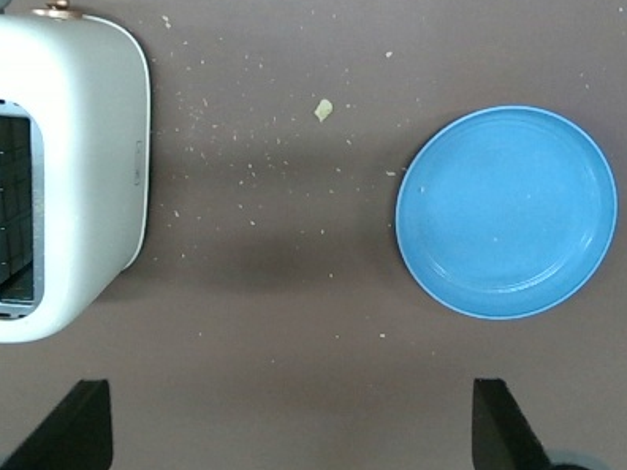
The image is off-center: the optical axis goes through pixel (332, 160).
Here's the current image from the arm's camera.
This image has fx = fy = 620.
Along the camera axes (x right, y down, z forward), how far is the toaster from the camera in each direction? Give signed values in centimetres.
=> [-18.0, -4.7, 38.4]
